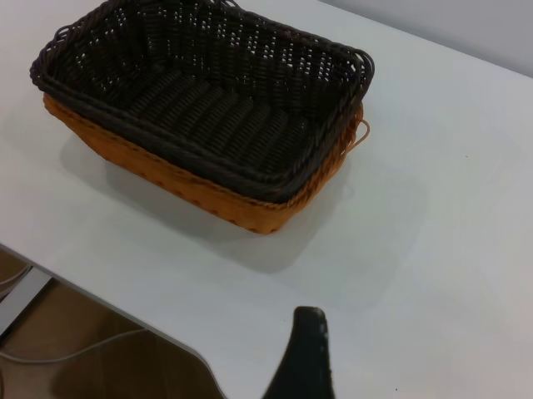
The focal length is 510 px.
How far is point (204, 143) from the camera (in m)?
0.59
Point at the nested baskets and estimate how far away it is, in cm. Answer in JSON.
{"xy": [207, 109], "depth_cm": 61.8}
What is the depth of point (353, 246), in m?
0.55
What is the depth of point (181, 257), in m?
0.54
